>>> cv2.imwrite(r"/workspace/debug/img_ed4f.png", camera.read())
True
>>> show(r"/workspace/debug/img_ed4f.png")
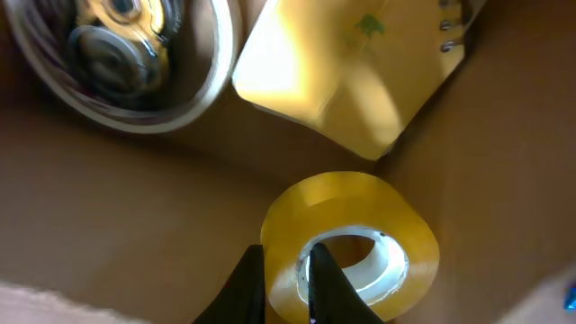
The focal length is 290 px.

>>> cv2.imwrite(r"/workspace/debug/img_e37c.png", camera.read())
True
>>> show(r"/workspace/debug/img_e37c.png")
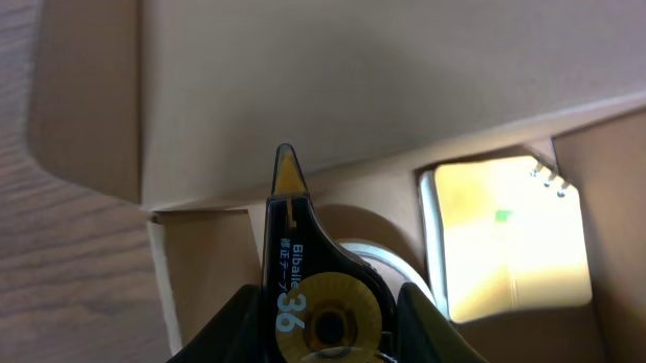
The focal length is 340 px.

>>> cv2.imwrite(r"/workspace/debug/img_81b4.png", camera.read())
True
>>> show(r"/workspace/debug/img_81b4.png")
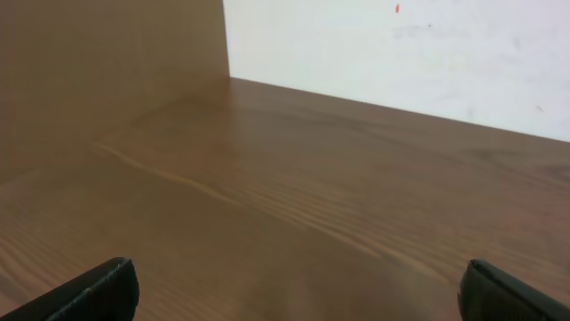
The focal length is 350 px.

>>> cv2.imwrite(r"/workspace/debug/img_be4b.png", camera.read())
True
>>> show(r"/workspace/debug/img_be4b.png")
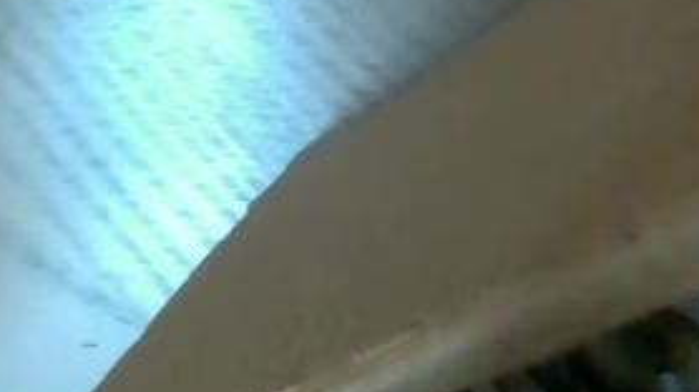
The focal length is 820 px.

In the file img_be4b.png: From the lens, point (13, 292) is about twenty centimetres away.
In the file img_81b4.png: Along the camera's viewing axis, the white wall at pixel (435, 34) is fifty-four centimetres out.
